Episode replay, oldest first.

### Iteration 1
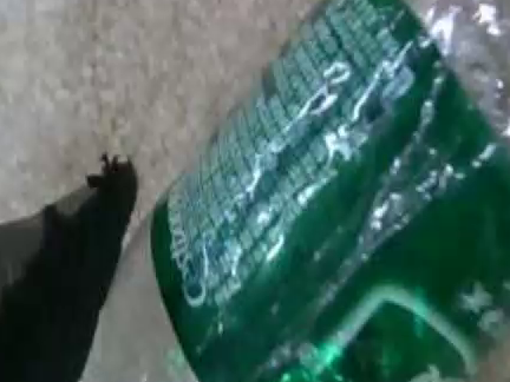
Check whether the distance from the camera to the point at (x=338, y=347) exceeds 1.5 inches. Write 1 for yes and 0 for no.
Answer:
1
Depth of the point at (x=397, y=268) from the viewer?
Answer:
roughly 3.6 inches

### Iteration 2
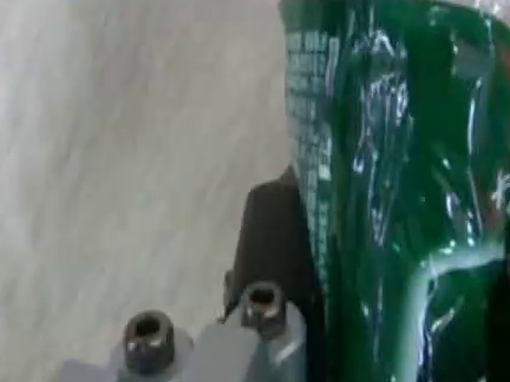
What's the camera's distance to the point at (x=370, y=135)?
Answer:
roughly 3.7 inches
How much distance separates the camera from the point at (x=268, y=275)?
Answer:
roughly 4.0 inches
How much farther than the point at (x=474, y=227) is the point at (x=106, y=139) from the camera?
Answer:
roughly 3.5 inches
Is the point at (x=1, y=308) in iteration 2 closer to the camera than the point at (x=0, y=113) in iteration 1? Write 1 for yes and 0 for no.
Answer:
0
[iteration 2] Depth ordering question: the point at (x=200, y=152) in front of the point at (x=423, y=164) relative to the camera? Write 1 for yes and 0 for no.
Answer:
0
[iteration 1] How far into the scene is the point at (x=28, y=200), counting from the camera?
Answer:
roughly 6.2 inches
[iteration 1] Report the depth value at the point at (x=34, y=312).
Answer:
roughly 3.6 inches
